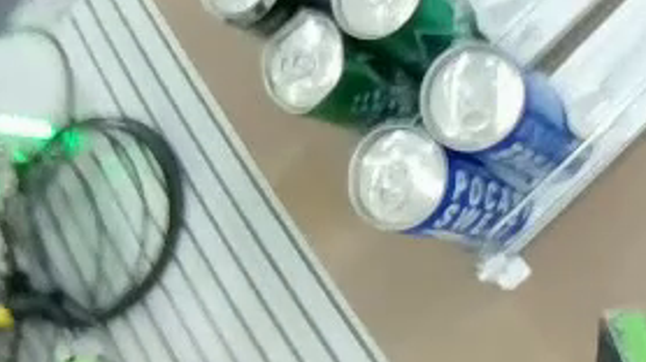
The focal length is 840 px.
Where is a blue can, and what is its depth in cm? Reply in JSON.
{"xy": [493, 110], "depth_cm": 38.6}
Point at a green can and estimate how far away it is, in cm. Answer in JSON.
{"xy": [389, 1], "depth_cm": 41.9}
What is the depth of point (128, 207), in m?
0.84
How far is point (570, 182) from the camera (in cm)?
50.0
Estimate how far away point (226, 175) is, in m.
0.80
